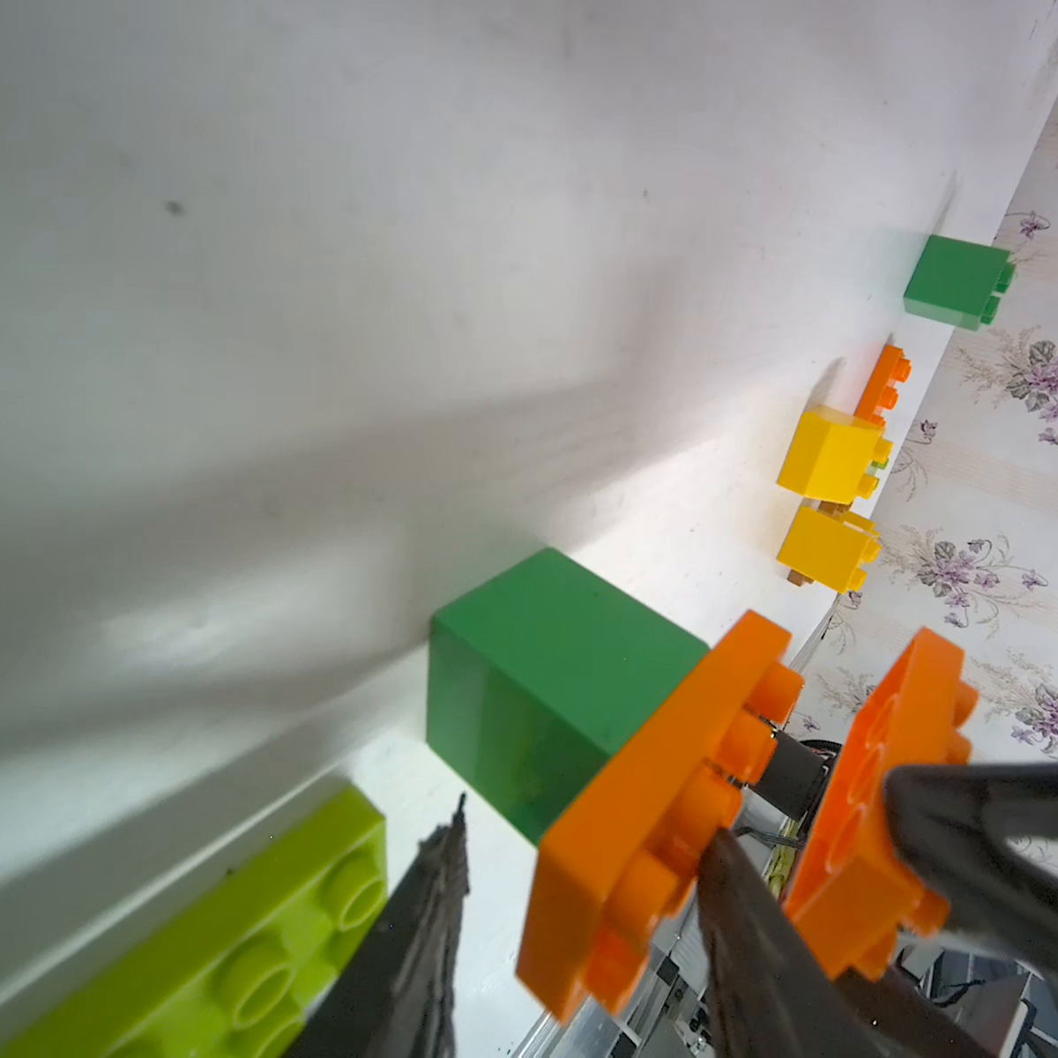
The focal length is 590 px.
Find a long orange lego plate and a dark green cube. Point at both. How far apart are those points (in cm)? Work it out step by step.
Long orange lego plate: pixel (626, 826), depth ≈ 7.7 cm
Dark green cube: pixel (551, 676), depth ≈ 9.6 cm
Difference in the image plane ≈ 1.7 cm
Depth difference = 9.6 − 7.7 = 1.9 cm
Total distance = √(difference in the image plane² + depth difference²) = √(1.7² + 1.9²) = 2.5 cm
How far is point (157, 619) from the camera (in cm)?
6.3
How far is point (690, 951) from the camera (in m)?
0.86
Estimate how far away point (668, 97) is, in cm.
9.3
